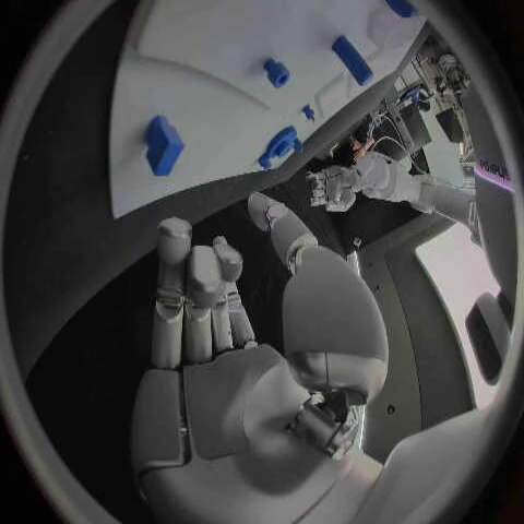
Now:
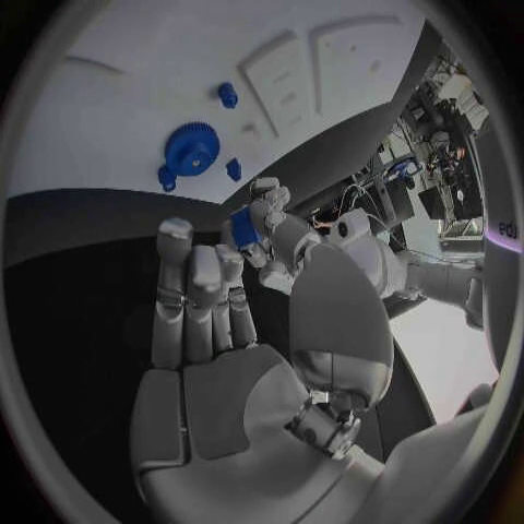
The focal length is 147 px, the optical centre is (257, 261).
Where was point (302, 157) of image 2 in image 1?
[333, 120]
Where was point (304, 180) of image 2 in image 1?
[331, 132]
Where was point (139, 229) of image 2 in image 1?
[224, 203]
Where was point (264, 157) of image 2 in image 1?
[312, 130]
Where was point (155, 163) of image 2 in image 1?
[259, 153]
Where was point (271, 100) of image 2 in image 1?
[325, 105]
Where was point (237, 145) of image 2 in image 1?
[301, 130]
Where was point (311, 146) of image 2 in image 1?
[340, 112]
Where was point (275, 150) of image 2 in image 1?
[319, 124]
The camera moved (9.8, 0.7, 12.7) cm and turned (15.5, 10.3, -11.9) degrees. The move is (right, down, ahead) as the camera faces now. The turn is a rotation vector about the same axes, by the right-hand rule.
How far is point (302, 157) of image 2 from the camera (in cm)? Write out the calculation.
In image 1: (333, 120)
Lens distortion: too large to triangulate
Depth by eye ≈ 27.7 cm
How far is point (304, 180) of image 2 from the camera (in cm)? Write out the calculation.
In image 1: (331, 132)
Lens distortion: too large to triangulate
Depth by eye ≈ 40.4 cm
